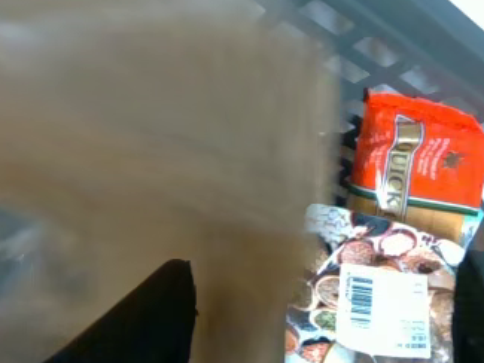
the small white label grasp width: 0.046 m.
